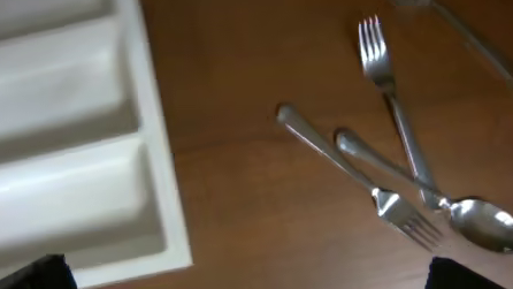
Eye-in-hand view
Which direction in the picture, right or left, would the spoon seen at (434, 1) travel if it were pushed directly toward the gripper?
left

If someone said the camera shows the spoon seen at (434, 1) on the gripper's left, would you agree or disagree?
disagree

